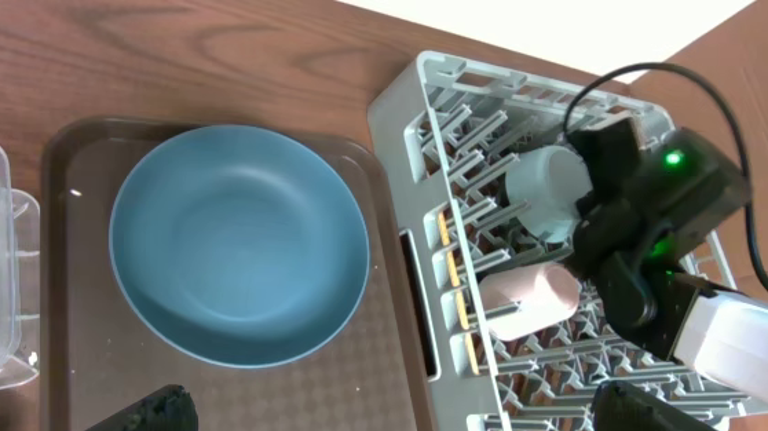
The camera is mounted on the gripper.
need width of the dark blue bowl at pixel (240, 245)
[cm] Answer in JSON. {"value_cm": 20.0}
